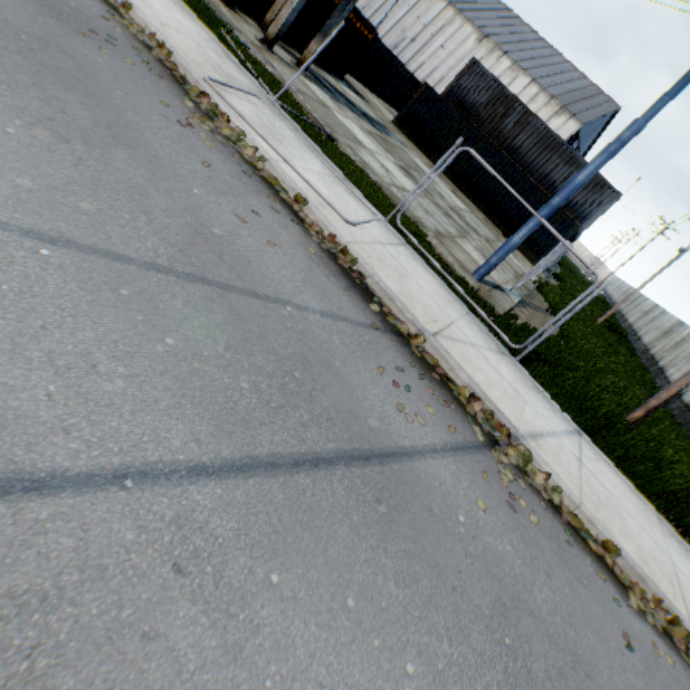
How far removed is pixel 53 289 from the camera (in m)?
3.34

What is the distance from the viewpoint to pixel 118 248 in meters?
4.04

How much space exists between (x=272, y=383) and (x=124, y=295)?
4.31 ft

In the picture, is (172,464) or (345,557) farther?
(345,557)

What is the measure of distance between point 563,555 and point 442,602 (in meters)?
2.57

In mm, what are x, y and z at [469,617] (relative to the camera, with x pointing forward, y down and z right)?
(3944, 2037, 958)

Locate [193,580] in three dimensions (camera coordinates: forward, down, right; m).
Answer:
(2.72, 1.17, -0.76)

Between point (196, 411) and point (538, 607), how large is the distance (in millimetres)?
3578

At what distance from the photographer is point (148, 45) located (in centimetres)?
797

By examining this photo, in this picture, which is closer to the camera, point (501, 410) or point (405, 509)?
point (405, 509)

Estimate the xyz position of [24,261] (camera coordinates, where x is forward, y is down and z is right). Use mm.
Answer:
(3331, -565, -2067)

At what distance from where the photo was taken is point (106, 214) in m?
4.23

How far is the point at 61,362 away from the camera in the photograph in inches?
119

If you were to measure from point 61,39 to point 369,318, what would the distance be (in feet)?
16.7

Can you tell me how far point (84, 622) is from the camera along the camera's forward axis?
2.30 meters

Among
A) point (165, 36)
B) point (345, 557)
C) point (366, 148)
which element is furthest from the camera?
point (366, 148)

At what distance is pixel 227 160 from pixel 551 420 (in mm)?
6555

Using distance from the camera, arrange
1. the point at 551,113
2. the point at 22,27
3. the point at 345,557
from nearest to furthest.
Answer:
1. the point at 345,557
2. the point at 22,27
3. the point at 551,113

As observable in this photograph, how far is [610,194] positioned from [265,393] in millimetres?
28761

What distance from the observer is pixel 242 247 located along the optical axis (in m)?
5.47

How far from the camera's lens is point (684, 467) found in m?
12.6

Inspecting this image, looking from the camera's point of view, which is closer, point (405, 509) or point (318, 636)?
point (318, 636)

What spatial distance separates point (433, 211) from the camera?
15.3 meters
